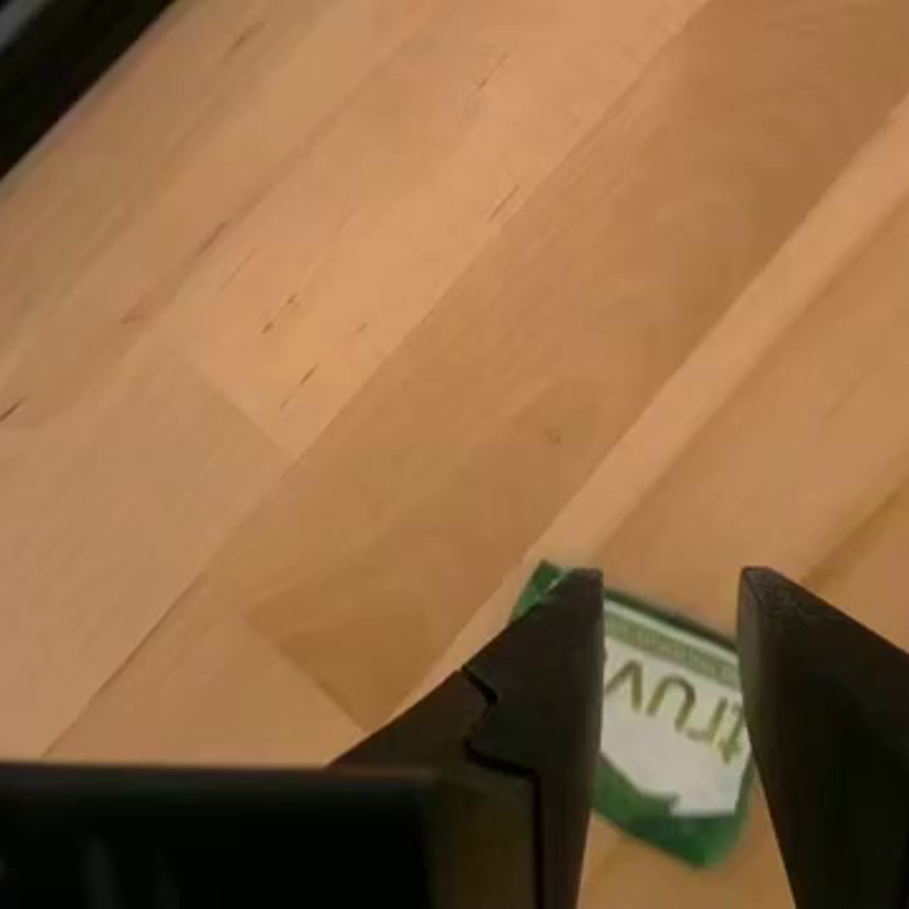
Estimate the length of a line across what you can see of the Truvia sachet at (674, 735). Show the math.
Real size ≈ 3.9 cm
Edges: (669, 853), (681, 618)
Size in the image = sqrt((681 - 669)^2 + (853 - 618)^2) = 235 px
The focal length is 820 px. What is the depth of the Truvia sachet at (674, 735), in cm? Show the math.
Distance = focal length * real size / size in the image = 820 * 3.9 / 235 = 13.6 cm
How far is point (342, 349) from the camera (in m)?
0.16
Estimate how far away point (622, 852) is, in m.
0.14
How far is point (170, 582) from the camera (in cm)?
15.2
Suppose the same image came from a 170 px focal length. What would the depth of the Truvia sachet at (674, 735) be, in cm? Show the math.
Distance = focal length * real size / size in the image = 170 * 3.9 / 235 = 2.8 cm
